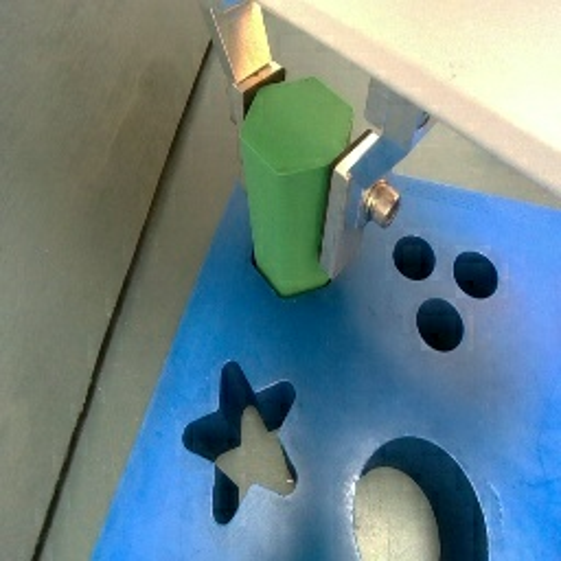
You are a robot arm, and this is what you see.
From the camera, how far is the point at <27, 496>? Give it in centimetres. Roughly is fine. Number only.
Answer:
16
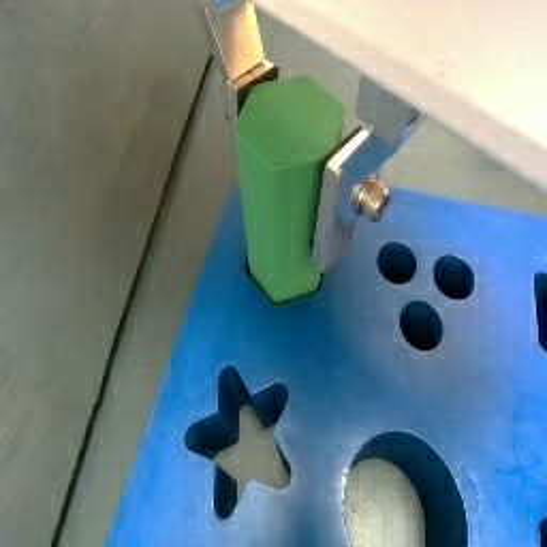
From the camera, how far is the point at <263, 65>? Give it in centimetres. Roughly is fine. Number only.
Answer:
14
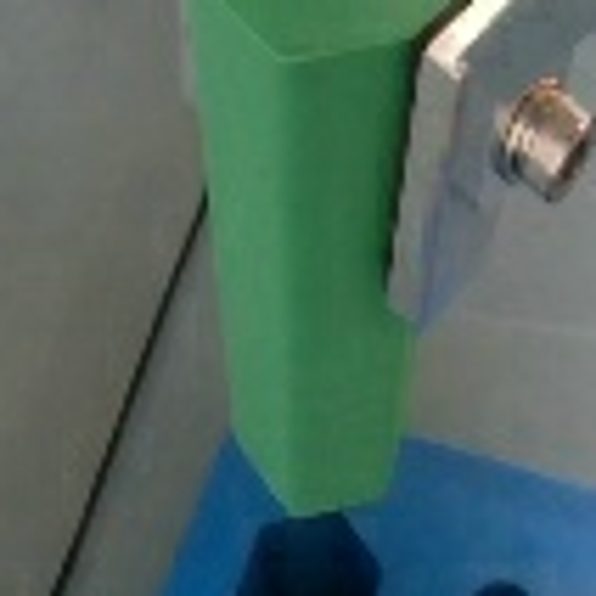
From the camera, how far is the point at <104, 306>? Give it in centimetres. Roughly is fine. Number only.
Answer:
36
